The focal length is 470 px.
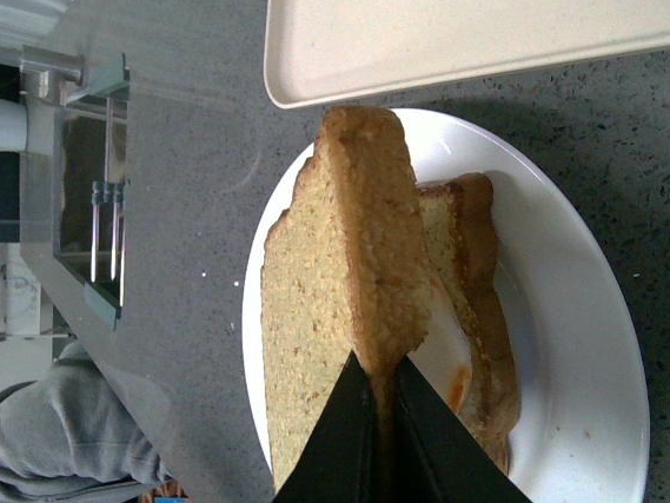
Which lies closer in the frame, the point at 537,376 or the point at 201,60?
the point at 537,376

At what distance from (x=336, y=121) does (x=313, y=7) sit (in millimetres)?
229

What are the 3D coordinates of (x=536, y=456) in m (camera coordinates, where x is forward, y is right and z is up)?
(0.162, 0.070, -0.071)

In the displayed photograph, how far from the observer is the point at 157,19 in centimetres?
54.7

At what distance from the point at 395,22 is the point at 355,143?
16.8 centimetres

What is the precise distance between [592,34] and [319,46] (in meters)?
0.17

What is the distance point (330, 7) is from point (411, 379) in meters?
0.26

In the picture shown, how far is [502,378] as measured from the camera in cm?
14.8

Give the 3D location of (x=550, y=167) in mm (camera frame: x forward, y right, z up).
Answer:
(177, 81, 31)

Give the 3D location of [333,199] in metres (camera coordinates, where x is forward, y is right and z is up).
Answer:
(0.096, 0.000, 0.011)

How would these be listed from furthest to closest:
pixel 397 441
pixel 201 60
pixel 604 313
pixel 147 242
1. pixel 147 242
2. pixel 201 60
3. pixel 604 313
4. pixel 397 441

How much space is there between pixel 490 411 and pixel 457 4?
6.63 inches

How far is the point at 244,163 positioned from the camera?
0.37m

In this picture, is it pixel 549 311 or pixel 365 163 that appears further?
pixel 549 311

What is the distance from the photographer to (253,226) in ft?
1.17

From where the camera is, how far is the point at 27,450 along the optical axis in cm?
72.9

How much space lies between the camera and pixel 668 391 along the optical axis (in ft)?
0.49

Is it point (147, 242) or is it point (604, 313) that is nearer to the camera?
point (604, 313)

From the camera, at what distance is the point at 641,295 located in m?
0.15

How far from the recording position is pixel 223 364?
1.301 feet

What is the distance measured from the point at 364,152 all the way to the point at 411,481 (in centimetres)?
6.1

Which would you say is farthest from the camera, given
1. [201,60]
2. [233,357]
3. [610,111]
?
[201,60]

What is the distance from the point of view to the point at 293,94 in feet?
1.01
